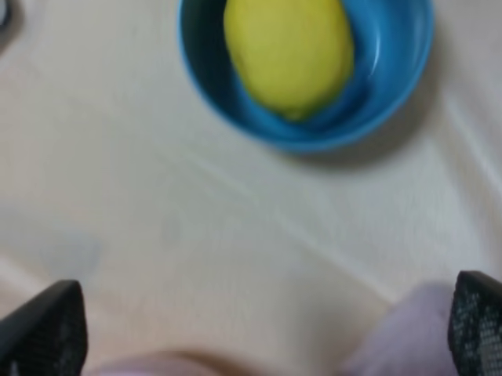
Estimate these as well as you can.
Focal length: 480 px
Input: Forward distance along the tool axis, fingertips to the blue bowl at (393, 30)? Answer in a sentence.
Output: Only counting the approach direction, the blue bowl is forward of the fingertip plane by 15.6 cm.
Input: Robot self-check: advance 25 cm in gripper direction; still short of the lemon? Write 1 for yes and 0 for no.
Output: 0
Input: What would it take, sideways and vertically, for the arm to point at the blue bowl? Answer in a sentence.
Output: Lining the jaws up with the blue bowl requires a translation of 7.4 cm to the right and 5.3 cm up.
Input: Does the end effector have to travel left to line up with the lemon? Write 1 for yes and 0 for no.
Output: 0
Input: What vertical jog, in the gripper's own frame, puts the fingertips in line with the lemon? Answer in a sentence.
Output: The vertical component of the lemon's offset from the gripper axis, in the wrist image, is 5.0 cm up.
